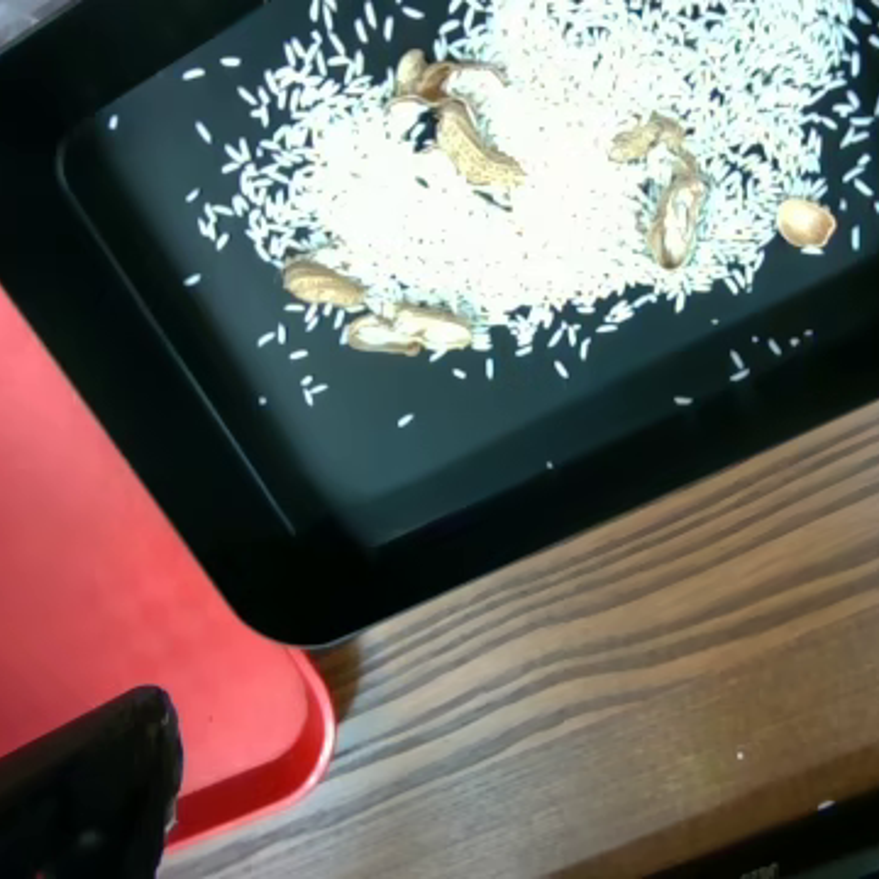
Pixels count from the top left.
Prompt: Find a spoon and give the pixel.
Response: I'd need a view that shows the spoon, and this one doesn't.

Prompt: side-to-side offset of the black tray near (809, 367) from fingertips
(in inches) Round it.
Response: 3 inches right

